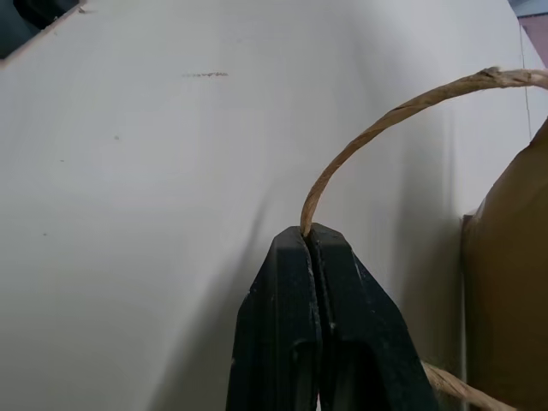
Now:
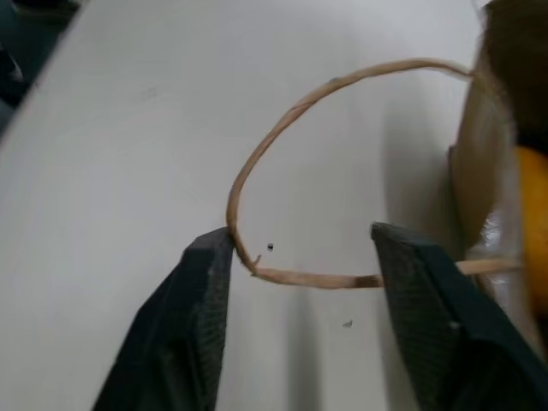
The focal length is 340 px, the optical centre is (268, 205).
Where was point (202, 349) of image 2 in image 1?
on the gripper
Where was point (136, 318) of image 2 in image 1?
on the gripper
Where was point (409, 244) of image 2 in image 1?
on the gripper
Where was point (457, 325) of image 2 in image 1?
on the gripper
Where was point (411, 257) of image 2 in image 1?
on the gripper
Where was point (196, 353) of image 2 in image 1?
on the gripper
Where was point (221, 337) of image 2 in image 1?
on the gripper
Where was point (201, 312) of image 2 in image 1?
on the gripper
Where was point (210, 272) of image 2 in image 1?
on the gripper
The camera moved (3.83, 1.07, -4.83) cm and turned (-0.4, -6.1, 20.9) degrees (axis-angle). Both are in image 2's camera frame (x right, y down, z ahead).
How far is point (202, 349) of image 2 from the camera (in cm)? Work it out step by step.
Same point in image 1: it moves with the camera, so can't triangulate
Depth ≈ 6.5 cm
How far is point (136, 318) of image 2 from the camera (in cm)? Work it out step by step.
Same point in image 1: it moves with the camera, so can't triangulate
Depth ≈ 6.6 cm
